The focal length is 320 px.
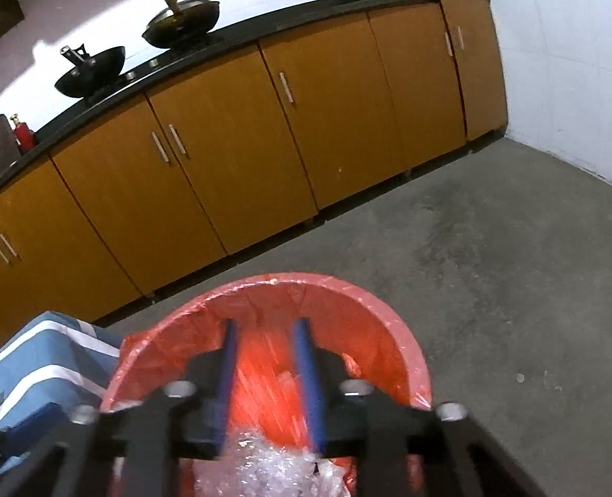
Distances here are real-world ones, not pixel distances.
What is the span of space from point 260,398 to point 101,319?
43.85 inches

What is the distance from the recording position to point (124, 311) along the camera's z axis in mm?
1138

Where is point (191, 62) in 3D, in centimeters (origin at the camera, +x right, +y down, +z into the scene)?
(-32.0, -55.3, 78.1)

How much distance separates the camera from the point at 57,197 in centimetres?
80.7

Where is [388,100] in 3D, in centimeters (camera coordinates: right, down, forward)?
(31.8, -54.2, 106.1)

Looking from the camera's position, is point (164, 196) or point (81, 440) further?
point (164, 196)

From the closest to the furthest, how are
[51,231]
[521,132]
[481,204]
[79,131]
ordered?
[79,131] → [51,231] → [481,204] → [521,132]

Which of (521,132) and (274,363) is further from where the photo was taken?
(521,132)

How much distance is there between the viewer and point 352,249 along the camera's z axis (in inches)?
42.75

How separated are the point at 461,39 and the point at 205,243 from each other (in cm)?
133.8

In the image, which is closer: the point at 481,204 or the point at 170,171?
the point at 170,171

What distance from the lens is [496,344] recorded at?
0.65m

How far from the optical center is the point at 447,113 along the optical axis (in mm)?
1170

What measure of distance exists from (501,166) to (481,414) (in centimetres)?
107.9

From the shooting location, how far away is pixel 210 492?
21.8cm

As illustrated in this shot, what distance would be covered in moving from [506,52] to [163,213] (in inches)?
65.29

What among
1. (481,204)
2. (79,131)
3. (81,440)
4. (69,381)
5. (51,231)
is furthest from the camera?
(481,204)

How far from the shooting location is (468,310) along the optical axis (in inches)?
29.65

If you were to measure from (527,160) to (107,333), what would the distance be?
1.66 m

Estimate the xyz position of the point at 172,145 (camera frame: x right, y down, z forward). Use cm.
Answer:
(-40.7, -32.3, 89.1)

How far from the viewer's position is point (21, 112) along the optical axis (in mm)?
970

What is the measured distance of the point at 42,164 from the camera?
2.420 ft

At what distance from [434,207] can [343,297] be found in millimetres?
983
